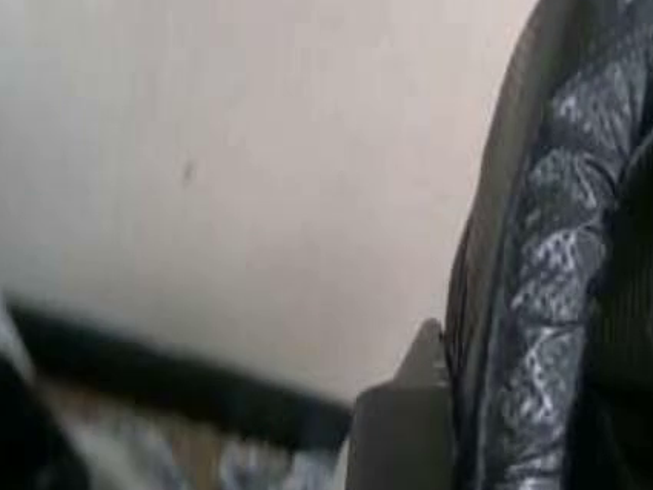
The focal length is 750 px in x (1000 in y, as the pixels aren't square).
Camera distance of the bag @ (530,417)?
0.095 m

Depth ordering question: pixel (117,357) in front of pixel (300,171) relative to the camera?
nope

Which one is closer to the lens, pixel (140,481) or pixel (241,355), in this image?
pixel (140,481)

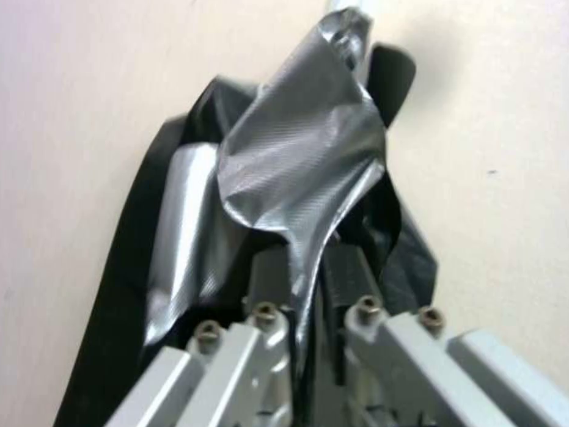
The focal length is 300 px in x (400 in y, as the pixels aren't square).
Camera distance of pixel (488,144)?
0.279 m

Depth ordering question: pixel (16,308) in front of pixel (412,278) relative to the camera?
nope

Which one is closer to the lens, pixel (467,192) or pixel (54,166), in this image?
pixel (467,192)

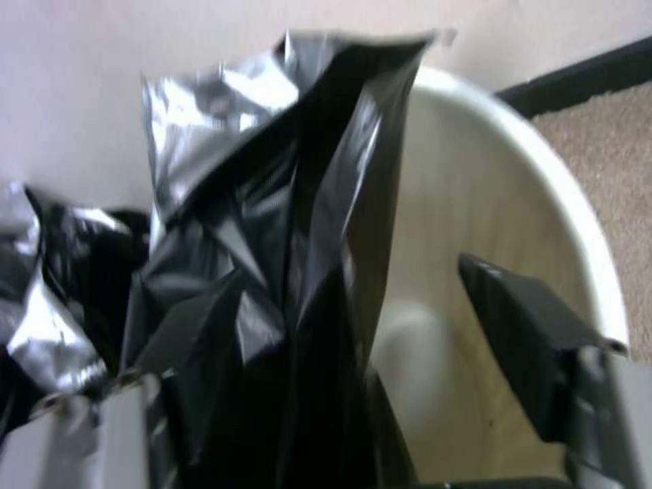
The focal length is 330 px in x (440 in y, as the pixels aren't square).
Camera distance of pixel (104,153)?
0.500 m

Depth ordering question: pixel (27,259) in front of pixel (125,159) relative to the camera?
yep

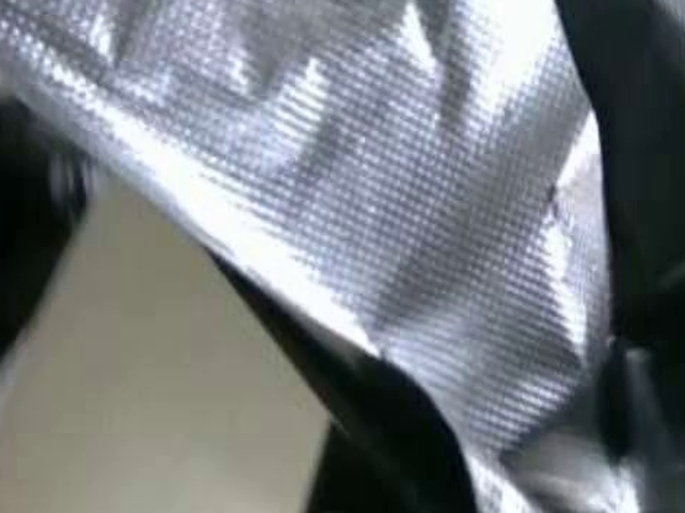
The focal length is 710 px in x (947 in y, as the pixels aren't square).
Camera distance of pixel (3,445)?
0.534 m

